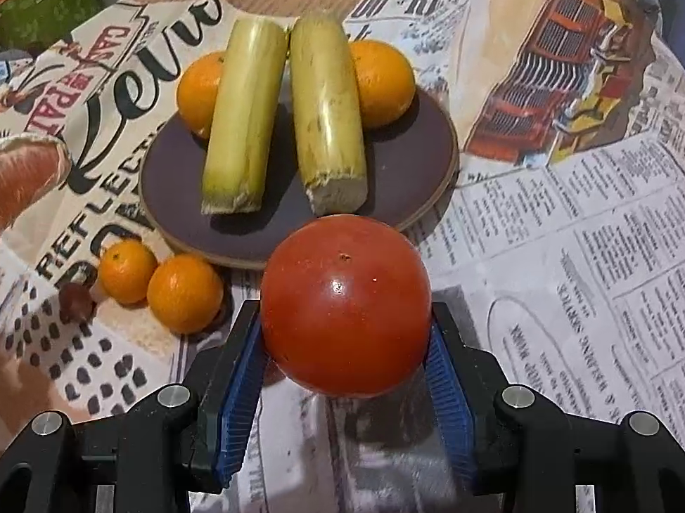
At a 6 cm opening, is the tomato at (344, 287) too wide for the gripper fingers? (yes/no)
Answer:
No
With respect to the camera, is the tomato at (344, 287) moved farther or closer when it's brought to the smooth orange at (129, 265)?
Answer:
Farther
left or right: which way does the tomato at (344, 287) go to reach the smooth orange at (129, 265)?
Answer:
Left
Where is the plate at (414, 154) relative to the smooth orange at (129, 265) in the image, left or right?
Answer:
Right
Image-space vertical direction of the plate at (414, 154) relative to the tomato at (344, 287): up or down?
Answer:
Up
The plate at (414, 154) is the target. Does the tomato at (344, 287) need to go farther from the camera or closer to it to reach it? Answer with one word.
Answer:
Farther
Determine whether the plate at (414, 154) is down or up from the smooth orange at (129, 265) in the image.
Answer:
Up
